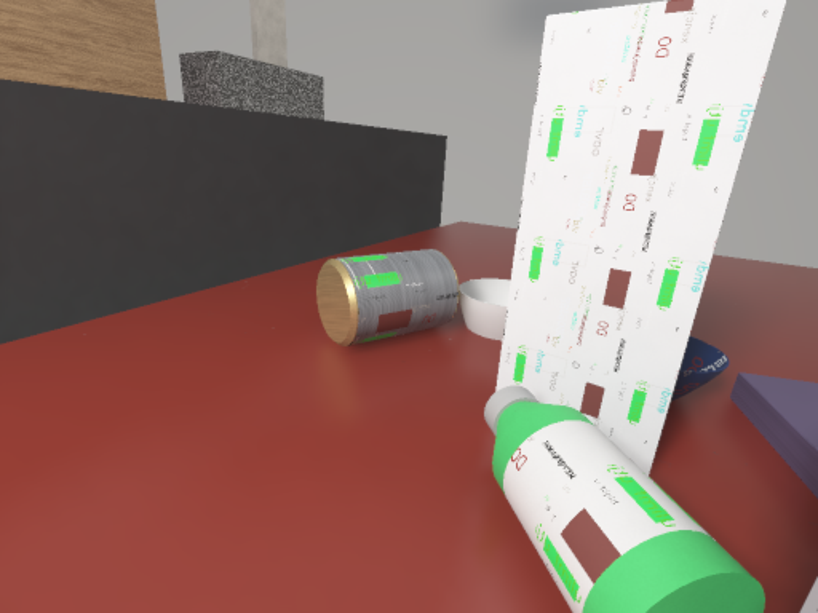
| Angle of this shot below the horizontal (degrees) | 20° |
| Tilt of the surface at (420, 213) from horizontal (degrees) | 90° |
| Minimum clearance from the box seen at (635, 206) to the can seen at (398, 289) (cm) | 9.9 centimetres |
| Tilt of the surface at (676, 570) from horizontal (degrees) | 19° |
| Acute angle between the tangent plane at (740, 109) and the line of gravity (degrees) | 0° |
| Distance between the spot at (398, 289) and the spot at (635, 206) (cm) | 19.2 centimetres |
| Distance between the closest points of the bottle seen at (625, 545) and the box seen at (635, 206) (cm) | 1.4 centimetres |
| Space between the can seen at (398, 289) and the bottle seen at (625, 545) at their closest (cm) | 13.4 centimetres |
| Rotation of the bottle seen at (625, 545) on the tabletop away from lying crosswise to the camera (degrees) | 77° |
